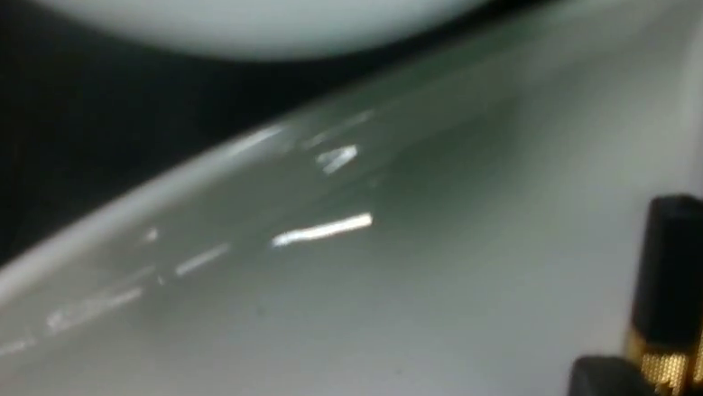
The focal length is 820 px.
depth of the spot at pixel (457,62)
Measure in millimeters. 97
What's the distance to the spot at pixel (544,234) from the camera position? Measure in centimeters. 10.8
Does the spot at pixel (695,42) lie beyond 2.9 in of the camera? Yes
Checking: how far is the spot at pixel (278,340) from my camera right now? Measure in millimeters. 111
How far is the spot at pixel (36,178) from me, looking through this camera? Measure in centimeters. 10.5
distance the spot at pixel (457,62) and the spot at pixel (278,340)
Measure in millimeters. 44
